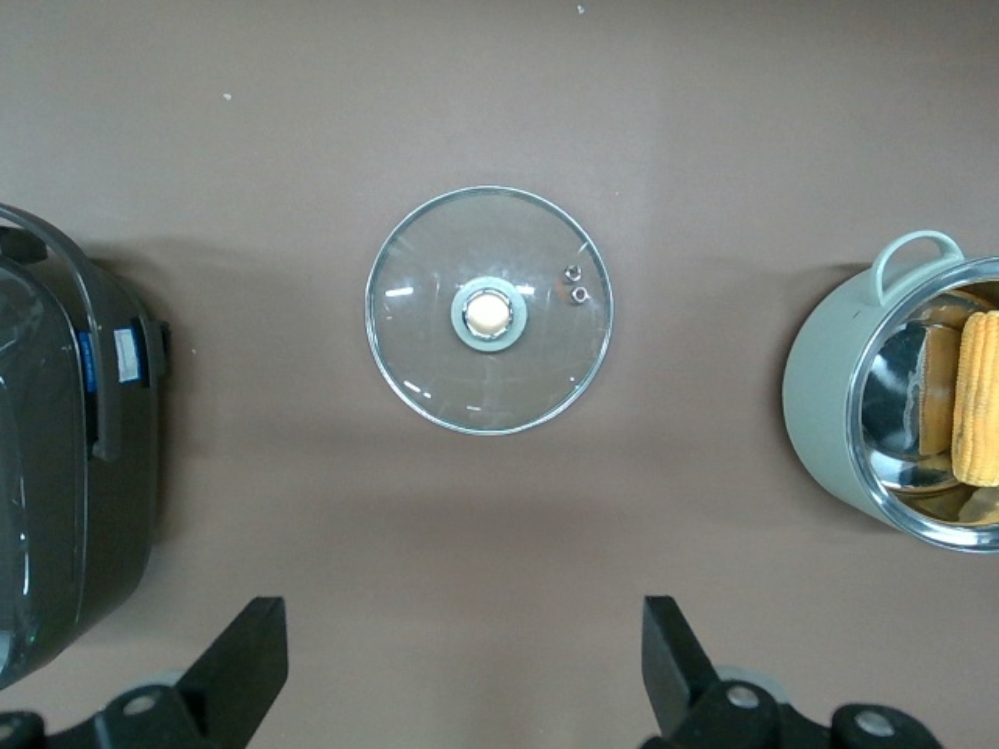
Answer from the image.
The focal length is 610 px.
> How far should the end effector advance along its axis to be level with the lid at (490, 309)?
0.390 m
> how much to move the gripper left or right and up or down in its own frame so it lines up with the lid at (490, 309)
left by 0.002 m; up by 0.093 m
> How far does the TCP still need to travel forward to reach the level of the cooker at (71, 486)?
0.280 m
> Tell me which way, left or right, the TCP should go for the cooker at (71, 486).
left
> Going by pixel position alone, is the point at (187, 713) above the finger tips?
no
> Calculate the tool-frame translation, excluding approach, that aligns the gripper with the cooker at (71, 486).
left by 0.314 m; down by 0.041 m
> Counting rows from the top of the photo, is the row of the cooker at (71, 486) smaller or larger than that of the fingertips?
smaller
